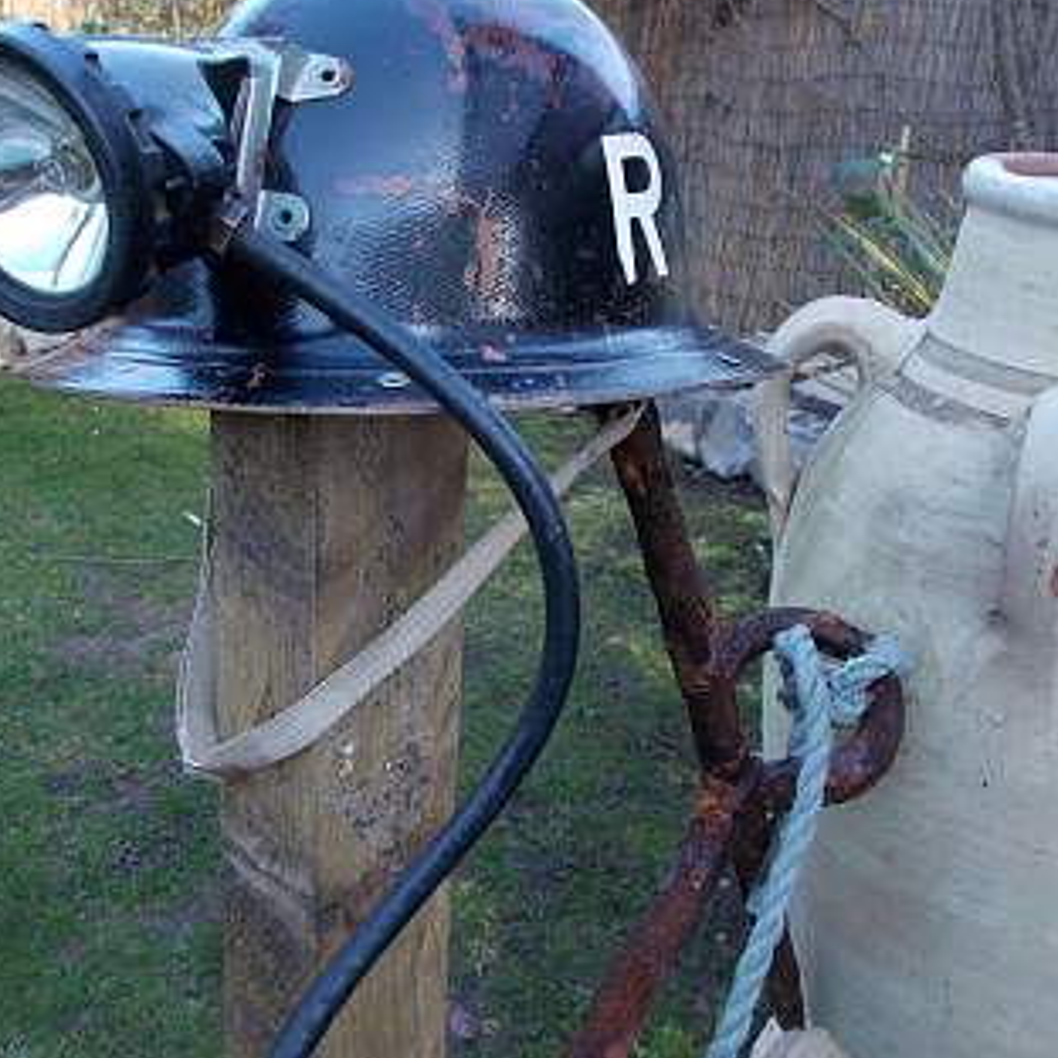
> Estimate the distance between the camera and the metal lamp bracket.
That's 0.673 metres.
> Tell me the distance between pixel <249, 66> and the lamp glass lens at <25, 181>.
Approximately 0.091 metres.
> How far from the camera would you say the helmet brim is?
The helmet brim sits about 0.662 metres away.
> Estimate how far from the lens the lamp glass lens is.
I'd say 0.649 metres.
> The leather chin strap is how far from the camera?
I'd say 0.717 metres.
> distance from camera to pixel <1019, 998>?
About 0.908 metres.
